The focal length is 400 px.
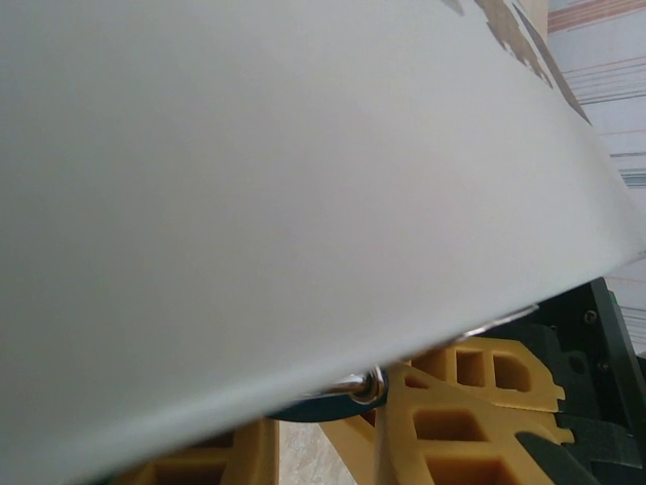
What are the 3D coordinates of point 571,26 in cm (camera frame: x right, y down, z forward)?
(34.7, -30.2, 55.5)

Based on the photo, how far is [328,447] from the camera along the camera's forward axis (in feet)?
0.868

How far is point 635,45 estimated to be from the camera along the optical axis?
1.685 feet

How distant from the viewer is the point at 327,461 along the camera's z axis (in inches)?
10.42

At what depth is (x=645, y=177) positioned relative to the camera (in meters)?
0.526

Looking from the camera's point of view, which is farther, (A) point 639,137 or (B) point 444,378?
(A) point 639,137

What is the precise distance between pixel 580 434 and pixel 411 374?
59mm

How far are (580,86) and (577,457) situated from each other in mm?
607

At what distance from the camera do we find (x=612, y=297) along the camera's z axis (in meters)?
0.135

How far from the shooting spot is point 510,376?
0.384 feet

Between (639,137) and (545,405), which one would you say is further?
(639,137)

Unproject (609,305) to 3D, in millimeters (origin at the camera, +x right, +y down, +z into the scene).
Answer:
(94, 21, 131)

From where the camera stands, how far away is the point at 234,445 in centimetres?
6.1

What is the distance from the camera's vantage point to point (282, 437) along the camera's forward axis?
0.769 feet

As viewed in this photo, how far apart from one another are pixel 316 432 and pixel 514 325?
174 mm

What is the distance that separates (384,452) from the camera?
0.066m

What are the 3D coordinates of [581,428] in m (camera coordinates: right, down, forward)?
(0.070, 0.050, 0.108)

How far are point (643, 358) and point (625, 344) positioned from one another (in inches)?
0.49

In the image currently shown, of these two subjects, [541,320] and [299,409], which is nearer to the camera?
[299,409]

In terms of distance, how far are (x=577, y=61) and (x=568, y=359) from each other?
59.4cm

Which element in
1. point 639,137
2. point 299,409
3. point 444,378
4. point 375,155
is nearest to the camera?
point 375,155

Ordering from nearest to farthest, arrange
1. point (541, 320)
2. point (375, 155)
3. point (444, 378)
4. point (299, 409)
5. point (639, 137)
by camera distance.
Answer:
point (375, 155), point (299, 409), point (444, 378), point (541, 320), point (639, 137)

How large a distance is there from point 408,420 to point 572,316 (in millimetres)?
96
